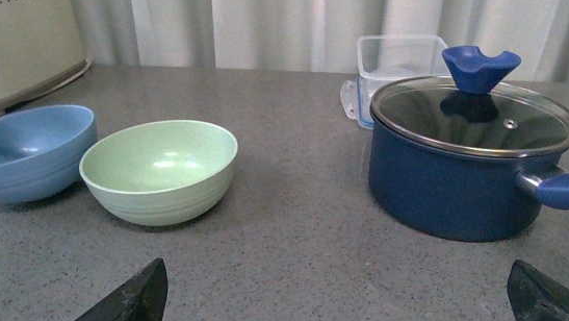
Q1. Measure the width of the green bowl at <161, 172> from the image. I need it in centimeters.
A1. The green bowl at <161, 172>: about 12.4cm.

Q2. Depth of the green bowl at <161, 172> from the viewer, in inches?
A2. I'd say 16.7in.

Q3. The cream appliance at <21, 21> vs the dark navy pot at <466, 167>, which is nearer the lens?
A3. The dark navy pot is closer to the camera.

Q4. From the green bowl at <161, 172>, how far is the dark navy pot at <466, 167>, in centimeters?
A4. Straight line: 28.8cm.

